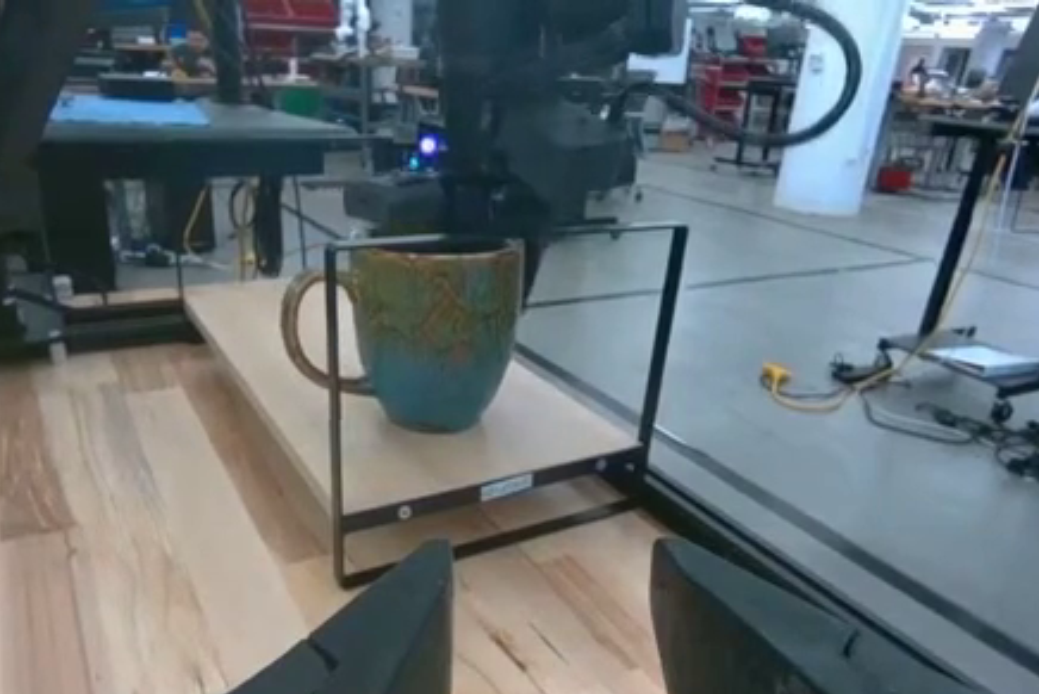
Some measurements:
Q: Looking at this photo, which side of the black frame bar at (616, 466) holds the speckled olive-and-teal glazed mug at (437, 294), left or right?
A: left
Q: If the robot exchanged the positions of the speckled olive-and-teal glazed mug at (437, 294) and the black frame bar at (616, 466), would the speckled olive-and-teal glazed mug at (437, 294) appear on the right or left of the black frame bar at (616, 466)?
A: right
